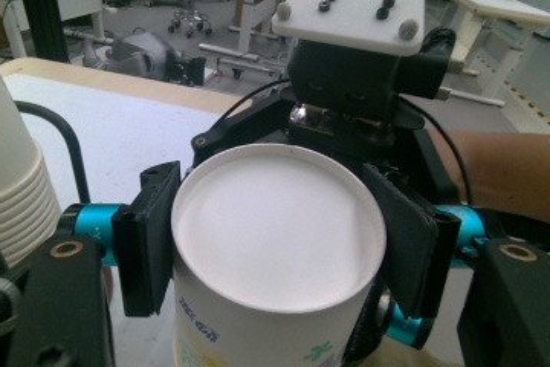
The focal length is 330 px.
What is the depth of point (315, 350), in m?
0.078
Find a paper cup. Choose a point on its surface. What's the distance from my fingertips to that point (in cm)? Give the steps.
Where the fingertips would meet: pixel (268, 205), depth ≈ 11.4 cm
Paper cup: pixel (278, 233), depth ≈ 8.3 cm
Ahead = object depth − fingertip depth = 8.3 − 11.4 = -3.1 cm
Right of the fingertips ≈ 0.0 cm
Down from the fingertips ≈ 0.5 cm
Total distance = √(ahead² + right² + down²) = √((-3.1)² + 0.0² + 0.5²) = 3.1 cm
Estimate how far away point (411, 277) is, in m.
0.076
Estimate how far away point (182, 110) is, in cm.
49.1
